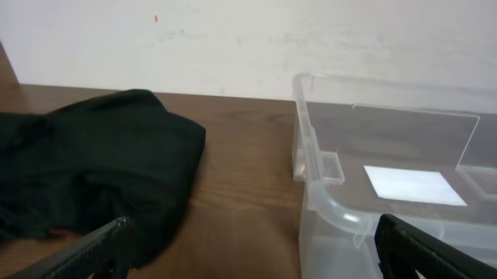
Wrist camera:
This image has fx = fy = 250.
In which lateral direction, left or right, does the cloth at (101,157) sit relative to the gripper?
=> left
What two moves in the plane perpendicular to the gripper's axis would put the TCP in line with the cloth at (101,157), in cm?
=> Left 16.2 cm and down 6.5 cm.
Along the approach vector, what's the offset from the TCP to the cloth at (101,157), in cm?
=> Roughly 16.6 cm.
